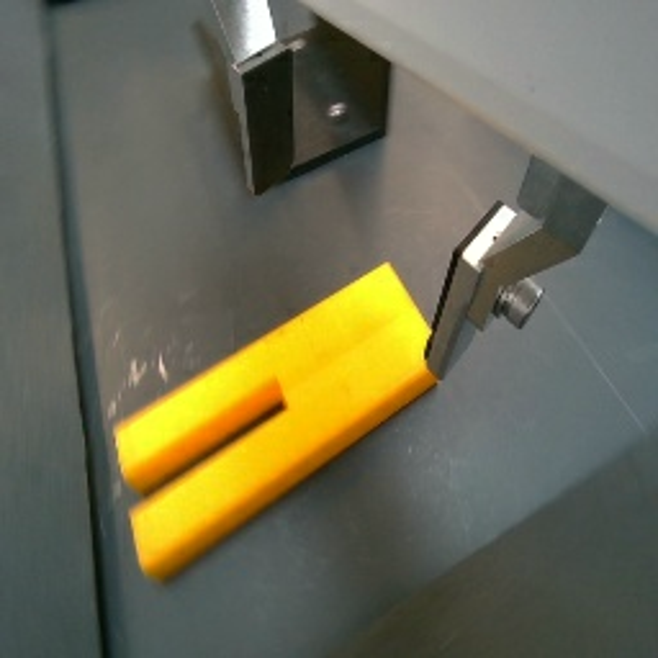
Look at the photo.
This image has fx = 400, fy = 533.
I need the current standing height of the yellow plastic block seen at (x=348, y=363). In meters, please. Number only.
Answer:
0.020
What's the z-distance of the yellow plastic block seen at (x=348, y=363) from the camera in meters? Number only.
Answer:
0.193
